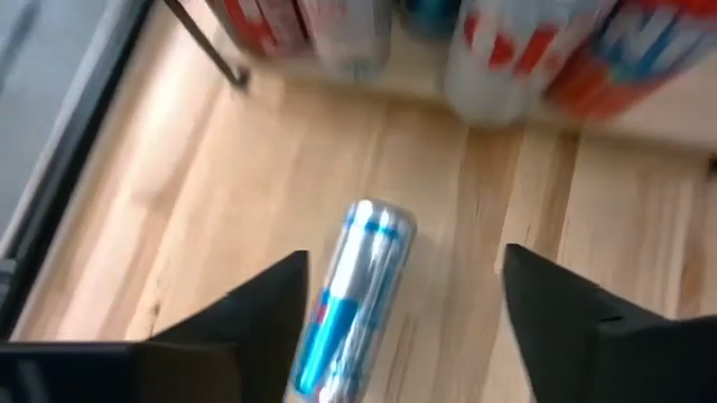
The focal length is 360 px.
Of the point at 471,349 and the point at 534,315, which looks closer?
the point at 534,315

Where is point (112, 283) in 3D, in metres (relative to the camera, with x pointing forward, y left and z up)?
(0.297, 0.205, -0.066)

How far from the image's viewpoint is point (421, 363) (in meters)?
0.27

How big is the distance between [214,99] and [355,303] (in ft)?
0.74

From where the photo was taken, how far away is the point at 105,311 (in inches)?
11.53

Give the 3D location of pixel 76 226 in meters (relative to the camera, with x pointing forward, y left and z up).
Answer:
(0.310, 0.245, -0.019)

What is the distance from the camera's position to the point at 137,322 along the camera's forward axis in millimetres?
289

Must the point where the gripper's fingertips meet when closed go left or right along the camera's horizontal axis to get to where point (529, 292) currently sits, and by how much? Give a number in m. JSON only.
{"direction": "right", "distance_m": 0.030}

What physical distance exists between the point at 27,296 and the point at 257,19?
29.5 cm

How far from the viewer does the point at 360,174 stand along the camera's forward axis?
30.2 cm

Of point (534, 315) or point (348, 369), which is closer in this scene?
point (534, 315)

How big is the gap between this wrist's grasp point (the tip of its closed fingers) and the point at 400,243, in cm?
13.6

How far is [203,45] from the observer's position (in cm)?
25.7

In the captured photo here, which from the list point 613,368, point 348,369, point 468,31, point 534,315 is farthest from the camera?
point 348,369

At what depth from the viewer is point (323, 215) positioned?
0.30 metres

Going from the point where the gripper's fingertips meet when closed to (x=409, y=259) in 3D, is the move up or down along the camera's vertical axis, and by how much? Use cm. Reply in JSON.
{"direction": "down", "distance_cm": 2.4}

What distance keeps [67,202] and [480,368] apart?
36.9 cm

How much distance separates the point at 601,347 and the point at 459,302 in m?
0.22

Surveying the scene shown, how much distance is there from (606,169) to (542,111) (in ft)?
0.27

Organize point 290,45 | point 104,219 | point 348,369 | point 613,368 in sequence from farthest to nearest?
point 104,219
point 290,45
point 348,369
point 613,368

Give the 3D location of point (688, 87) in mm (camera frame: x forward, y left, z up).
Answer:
(252, -230, 82)

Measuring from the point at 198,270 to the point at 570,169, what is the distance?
31.2 cm

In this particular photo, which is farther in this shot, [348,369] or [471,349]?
[471,349]

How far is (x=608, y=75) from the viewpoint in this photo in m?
0.20

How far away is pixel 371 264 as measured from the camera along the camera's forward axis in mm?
238

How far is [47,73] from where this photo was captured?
33.5 cm

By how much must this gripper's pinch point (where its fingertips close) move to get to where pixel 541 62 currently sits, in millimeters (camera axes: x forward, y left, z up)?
(69, -80, 90)
